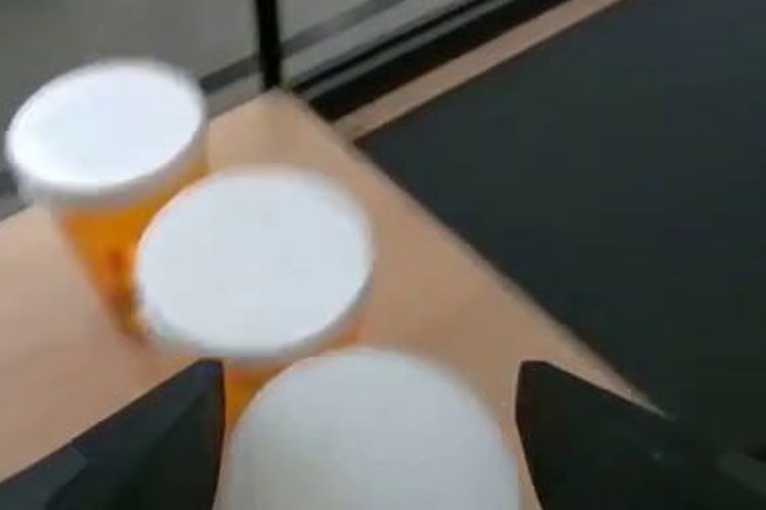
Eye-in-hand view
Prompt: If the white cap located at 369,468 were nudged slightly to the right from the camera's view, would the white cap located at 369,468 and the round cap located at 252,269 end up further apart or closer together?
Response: further apart

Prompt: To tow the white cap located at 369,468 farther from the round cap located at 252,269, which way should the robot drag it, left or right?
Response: right

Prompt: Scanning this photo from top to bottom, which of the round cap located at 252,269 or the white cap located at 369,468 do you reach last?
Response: the white cap

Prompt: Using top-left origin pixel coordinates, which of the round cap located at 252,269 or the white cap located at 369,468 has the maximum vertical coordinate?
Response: the white cap

